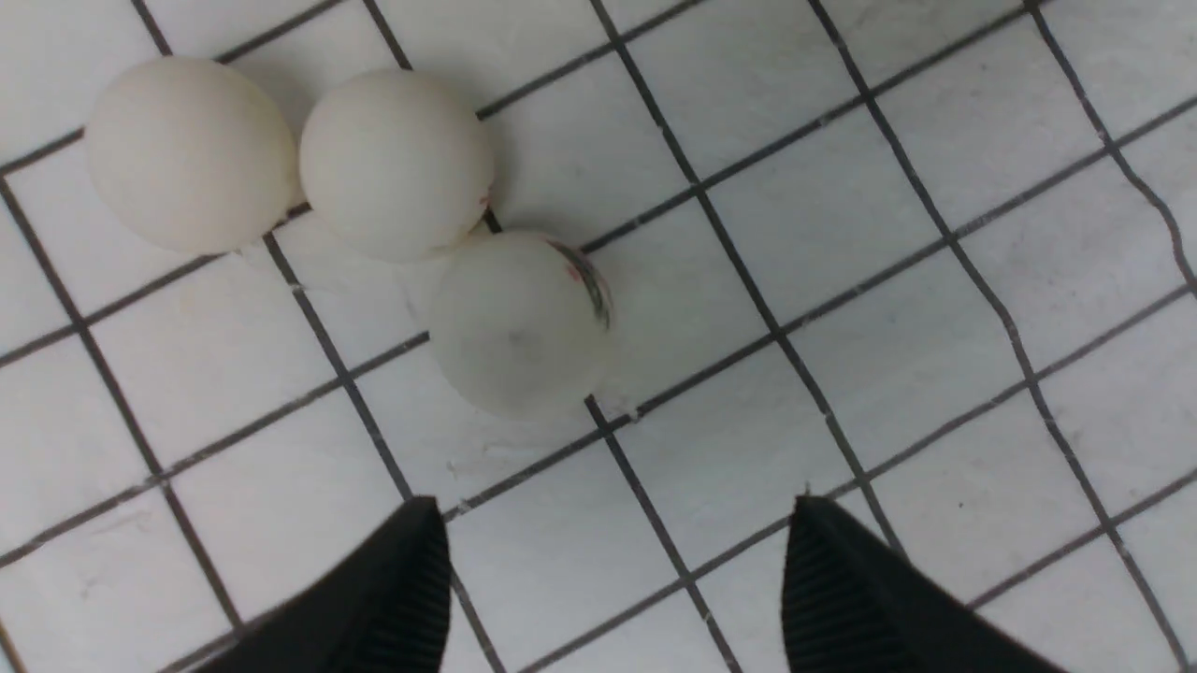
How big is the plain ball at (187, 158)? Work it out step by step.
Real span ~ 4.1 cm
Opposite edges: (123, 223), (258, 88)
Span in pixels = sqrt((258 - 123)**2 + (223 - 88)**2) = 191 px
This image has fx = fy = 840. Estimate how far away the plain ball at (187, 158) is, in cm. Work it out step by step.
Distance = focal length * real span / span in pixels = 840 * 4.1 / 191 = 18.0 cm
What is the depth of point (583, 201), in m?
0.209
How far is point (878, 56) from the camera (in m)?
0.216
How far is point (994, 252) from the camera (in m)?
0.214
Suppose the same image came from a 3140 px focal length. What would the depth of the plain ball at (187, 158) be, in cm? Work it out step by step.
Distance = focal length * real span / span in pixels = 3140 * 4.1 / 191 = 67.4 cm
